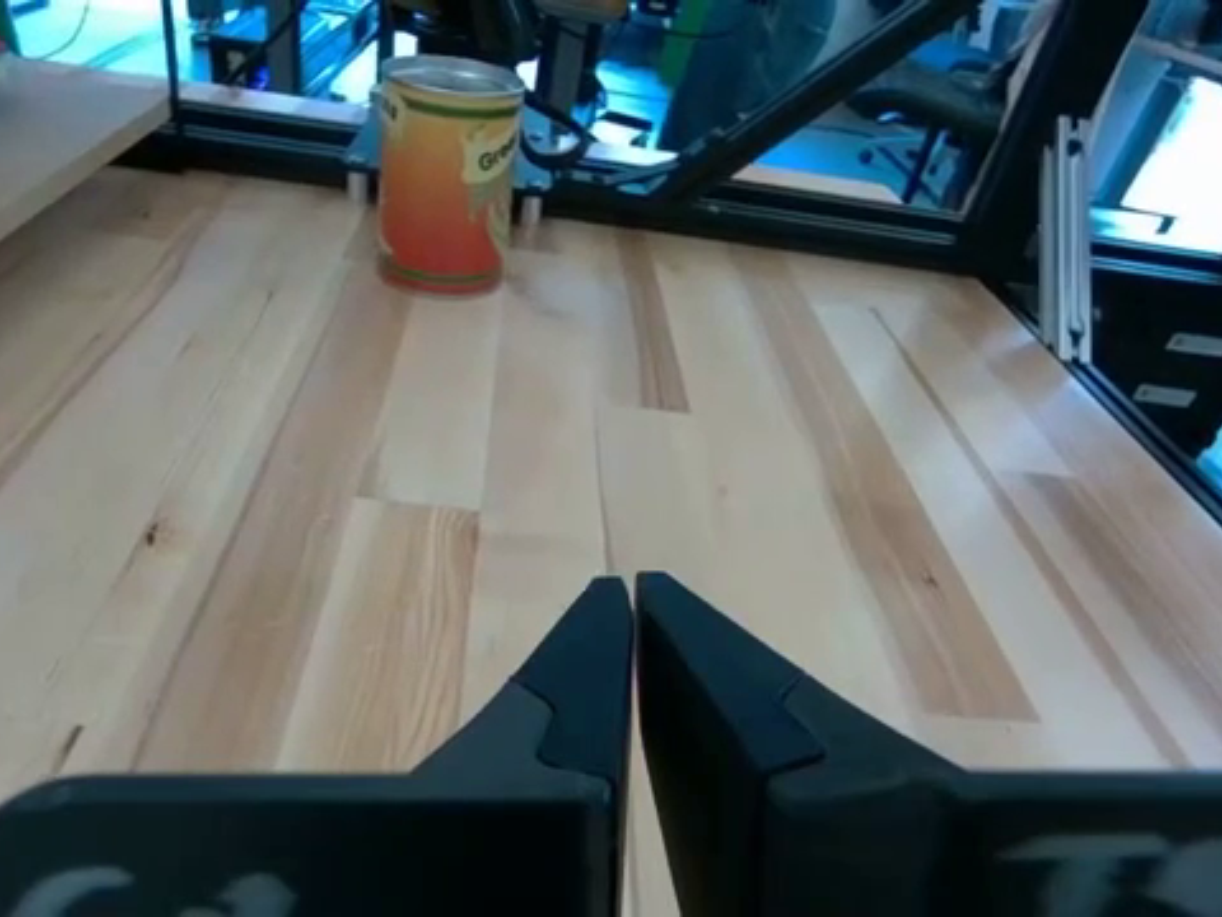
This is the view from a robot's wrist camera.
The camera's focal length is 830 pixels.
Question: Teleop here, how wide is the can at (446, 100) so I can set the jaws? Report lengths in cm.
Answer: about 6.0 centimetres

